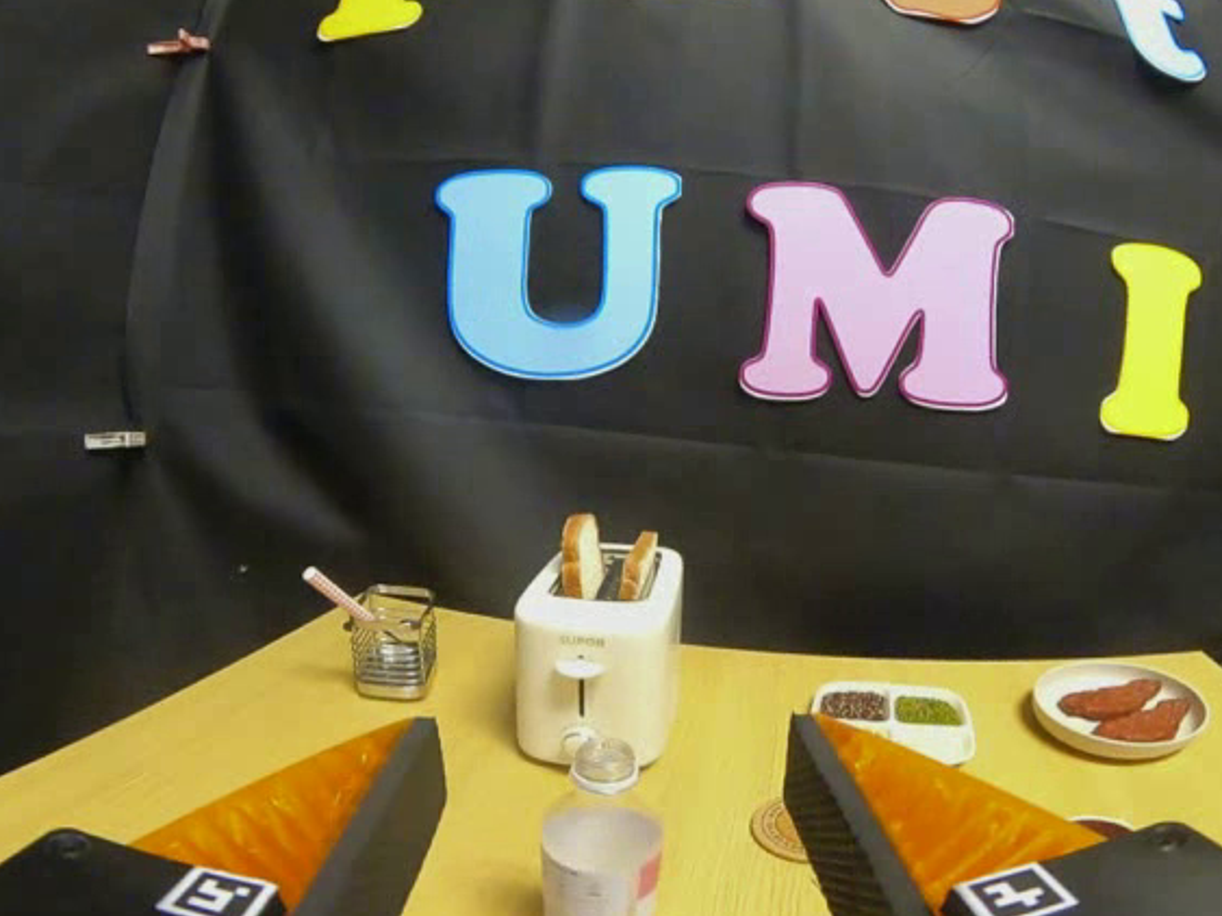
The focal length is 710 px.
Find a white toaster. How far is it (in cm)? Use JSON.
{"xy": [597, 650], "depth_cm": 49.1}
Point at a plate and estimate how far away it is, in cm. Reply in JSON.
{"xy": [1079, 676], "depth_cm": 61.9}
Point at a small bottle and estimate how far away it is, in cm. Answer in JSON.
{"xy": [597, 823], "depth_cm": 27.2}
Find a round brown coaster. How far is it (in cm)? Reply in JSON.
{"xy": [780, 845], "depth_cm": 41.0}
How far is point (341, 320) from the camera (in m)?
0.875
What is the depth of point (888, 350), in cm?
82.6
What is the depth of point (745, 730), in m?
0.598
